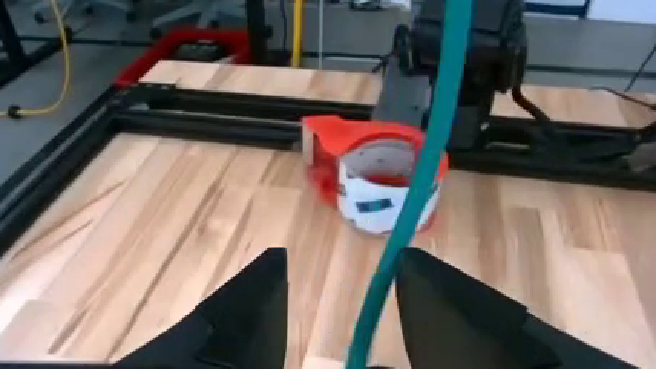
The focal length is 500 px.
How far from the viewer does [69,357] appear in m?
0.32

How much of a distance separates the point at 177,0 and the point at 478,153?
3078mm

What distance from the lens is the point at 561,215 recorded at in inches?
17.09

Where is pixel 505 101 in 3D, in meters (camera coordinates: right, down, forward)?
(0.194, -0.092, 0.567)

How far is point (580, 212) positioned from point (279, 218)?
0.836 feet

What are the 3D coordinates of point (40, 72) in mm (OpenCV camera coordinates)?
(-1533, -597, 2513)

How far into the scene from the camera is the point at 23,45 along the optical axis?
9.027 ft

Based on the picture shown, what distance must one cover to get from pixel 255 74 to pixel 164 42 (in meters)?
1.90

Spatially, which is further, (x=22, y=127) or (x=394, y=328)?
(x=22, y=127)

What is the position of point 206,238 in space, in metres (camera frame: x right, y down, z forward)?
(-0.104, 0.045, 0.413)

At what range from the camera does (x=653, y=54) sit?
2490 mm

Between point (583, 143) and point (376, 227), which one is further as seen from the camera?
point (583, 143)

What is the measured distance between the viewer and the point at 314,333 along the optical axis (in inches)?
13.46

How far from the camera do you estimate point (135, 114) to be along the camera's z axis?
54.3cm

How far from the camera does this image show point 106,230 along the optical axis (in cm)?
41.9

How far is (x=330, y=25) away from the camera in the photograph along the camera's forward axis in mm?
2906

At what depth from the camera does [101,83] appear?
2394mm

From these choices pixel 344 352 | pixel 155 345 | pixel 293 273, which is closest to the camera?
pixel 155 345

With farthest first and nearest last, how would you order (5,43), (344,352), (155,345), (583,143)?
(5,43)
(583,143)
(344,352)
(155,345)

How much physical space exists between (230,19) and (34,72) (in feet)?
3.58

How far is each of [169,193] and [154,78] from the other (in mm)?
253

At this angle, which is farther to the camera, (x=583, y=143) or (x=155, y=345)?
(x=583, y=143)

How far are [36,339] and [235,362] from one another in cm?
34.9
